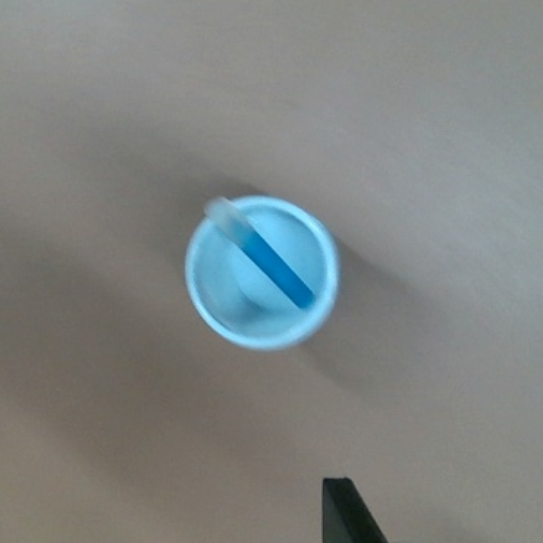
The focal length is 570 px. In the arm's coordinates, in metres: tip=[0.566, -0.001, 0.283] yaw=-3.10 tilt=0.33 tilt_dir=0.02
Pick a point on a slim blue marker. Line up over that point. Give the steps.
Slim blue marker: at (276, 261)
Spot straight below the gripper: (273, 348)
Error right in the picture ≈ -0.005 m
Error up in the picture ≈ 0.048 m
Picture right, in the arm's axes = (cos(yaw), sin(yaw)) = (cos(-3.10), sin(-3.10)) = (-0.999, -0.042)
Picture up, in the arm's axes = (-sin(yaw), cos(yaw)) = (0.042, -0.999)
Move = error right × picture right + error up × picture up = -0.005 × (-0.999, -0.042) + 0.048 × (0.042, -0.999) = (0.007, -0.048) m
Target = tip + move = (0.566, -0.001) + (0.007, -0.048) = (0.573, -0.049) m
Length of the move = √(0.007² + (-0.048)²) = 0.049 m
Lined up to begin with (within 0.02 m)? 0.049 ≥ 0.02, so no
